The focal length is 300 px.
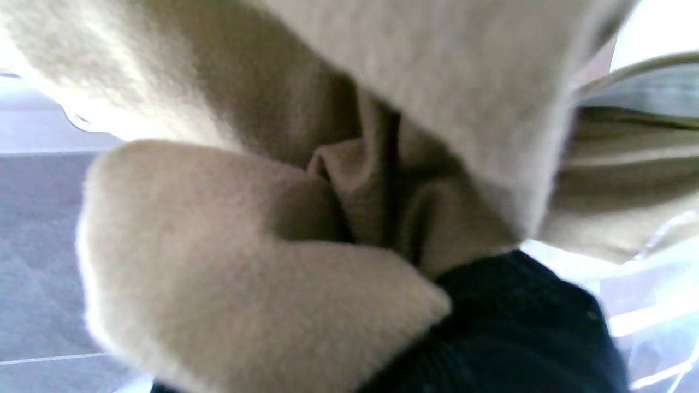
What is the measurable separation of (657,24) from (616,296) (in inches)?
13.56

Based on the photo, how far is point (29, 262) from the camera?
23.4 centimetres

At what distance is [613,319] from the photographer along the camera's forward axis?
42.9 cm

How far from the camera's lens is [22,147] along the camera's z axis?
0.708 feet

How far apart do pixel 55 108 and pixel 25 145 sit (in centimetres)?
3.6

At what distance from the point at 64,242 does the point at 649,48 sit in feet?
1.90

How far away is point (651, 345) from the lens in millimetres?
477

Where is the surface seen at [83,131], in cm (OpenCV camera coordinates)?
(-19.3, -5.2, 22.1)

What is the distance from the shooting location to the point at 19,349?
0.25 m

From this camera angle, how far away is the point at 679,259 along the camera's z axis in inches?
16.85

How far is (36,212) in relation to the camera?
22.7 centimetres

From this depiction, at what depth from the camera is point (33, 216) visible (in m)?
0.23

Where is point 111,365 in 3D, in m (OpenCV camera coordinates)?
(-0.209, 0.150, 0.267)

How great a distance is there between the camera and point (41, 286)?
0.24 metres

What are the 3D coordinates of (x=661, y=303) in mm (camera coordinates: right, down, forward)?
(495, 159, 450)
